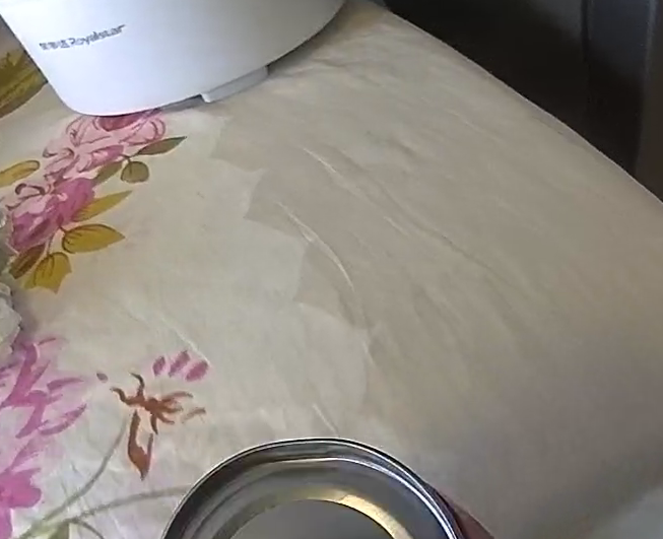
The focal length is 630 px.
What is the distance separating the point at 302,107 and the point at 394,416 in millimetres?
201

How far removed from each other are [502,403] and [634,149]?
0.956ft

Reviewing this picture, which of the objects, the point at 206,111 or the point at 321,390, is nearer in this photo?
the point at 321,390

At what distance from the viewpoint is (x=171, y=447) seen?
9.04 inches

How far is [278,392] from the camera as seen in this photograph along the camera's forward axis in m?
0.23

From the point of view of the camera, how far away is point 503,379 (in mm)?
214

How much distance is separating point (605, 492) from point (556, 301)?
7.6 centimetres

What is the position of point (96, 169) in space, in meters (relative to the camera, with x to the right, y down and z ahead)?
(-0.142, -0.068, 0.367)

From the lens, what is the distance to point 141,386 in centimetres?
25.2

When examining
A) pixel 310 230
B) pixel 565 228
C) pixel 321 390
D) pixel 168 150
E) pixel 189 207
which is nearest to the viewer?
pixel 321 390

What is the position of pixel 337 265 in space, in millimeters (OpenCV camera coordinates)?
(3, -2, 267)

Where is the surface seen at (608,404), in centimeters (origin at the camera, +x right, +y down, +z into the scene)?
(9.6, 4.3, 19.9)

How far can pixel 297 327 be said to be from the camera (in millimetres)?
250

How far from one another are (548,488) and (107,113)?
0.34 m

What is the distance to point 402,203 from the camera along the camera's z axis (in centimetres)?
28.1

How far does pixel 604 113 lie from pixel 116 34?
0.33 m

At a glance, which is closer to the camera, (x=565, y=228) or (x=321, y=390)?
(x=321, y=390)

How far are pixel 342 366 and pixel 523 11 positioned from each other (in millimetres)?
382

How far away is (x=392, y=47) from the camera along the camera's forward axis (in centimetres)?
37.0

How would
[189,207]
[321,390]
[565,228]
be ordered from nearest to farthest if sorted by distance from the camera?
[321,390] < [565,228] < [189,207]

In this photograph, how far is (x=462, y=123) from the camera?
1.012 feet

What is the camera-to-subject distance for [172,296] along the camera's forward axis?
28.0cm

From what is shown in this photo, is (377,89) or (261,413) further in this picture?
(377,89)
